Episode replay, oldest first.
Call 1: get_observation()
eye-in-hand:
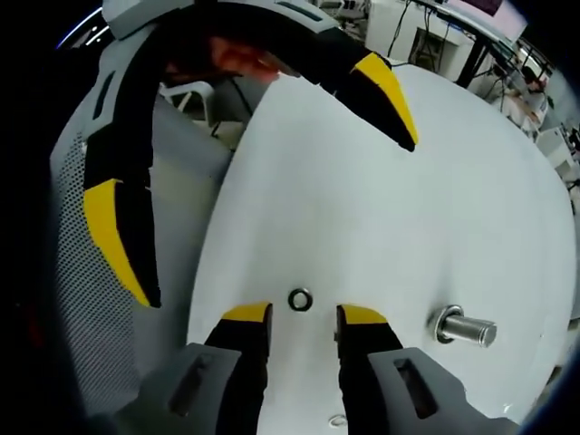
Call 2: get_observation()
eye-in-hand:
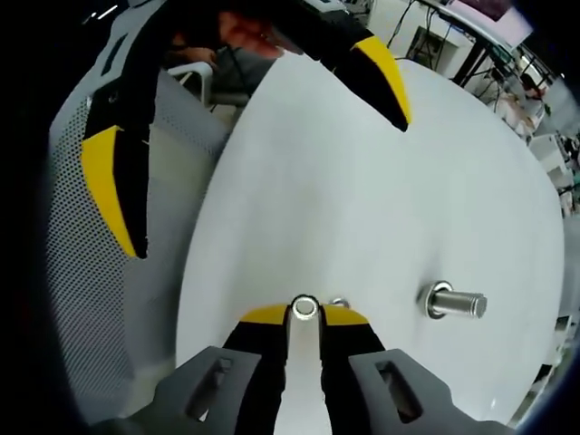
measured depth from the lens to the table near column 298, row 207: 16.1 centimetres
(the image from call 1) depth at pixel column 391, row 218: 15.2 centimetres
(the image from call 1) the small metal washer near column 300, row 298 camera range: 14.2 centimetres
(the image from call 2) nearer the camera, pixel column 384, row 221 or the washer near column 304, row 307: The washer near column 304, row 307
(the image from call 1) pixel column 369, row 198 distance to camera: 15.9 centimetres
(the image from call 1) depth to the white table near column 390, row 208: 15.4 centimetres
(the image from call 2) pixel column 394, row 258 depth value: 14.9 centimetres
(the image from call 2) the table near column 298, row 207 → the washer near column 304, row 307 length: 8.0 centimetres
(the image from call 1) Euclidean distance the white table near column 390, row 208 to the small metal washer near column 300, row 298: 10.7 centimetres
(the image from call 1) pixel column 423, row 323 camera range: 12.3 centimetres
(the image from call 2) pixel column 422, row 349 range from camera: 12.7 centimetres
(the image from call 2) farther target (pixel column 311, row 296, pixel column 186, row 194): Pixel column 186, row 194
